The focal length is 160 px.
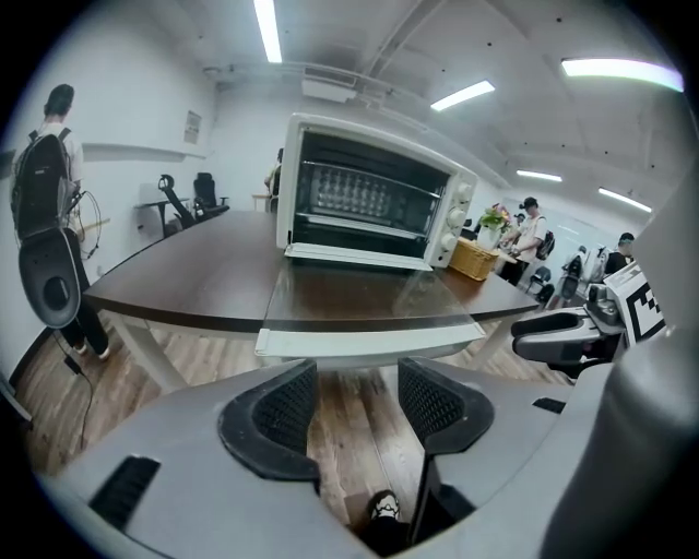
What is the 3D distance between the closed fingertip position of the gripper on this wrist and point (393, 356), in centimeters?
8.9

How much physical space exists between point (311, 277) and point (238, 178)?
12.856 ft

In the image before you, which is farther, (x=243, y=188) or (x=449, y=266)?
(x=243, y=188)

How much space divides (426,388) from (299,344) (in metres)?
0.129

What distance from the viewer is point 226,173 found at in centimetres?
254.6

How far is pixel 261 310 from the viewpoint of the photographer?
18.7 centimetres

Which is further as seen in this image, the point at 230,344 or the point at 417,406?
the point at 230,344

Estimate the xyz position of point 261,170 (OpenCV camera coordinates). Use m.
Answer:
(-1.897, -2.176, 2.741)

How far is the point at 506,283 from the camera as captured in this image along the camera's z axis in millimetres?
525

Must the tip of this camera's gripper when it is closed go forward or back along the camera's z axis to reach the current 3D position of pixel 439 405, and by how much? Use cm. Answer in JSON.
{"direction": "back", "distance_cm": 5.3}

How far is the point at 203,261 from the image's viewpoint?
0.254 meters

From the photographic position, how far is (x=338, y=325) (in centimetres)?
19.1

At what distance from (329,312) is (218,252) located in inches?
11.51

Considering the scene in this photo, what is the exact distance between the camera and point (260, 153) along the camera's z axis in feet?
8.407

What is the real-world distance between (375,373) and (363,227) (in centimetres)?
88.7

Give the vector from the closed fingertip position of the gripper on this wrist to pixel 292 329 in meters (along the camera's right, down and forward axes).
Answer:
(-0.078, 0.003, 0.062)

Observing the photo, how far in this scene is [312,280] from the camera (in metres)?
0.272

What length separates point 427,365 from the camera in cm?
7.5

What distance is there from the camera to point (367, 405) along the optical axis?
2.377 ft

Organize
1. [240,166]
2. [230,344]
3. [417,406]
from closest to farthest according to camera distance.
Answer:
[417,406] < [230,344] < [240,166]

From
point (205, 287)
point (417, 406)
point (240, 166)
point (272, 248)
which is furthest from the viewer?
point (240, 166)

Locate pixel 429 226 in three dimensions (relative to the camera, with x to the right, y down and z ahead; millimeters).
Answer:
(181, -127, 376)

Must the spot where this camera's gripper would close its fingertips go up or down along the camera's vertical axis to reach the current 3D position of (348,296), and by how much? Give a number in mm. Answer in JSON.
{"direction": "up", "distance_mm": 26}

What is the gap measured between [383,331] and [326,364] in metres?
0.080

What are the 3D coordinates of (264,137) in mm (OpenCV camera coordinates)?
(-1782, -2785, 2424)

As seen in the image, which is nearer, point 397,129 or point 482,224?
point 482,224
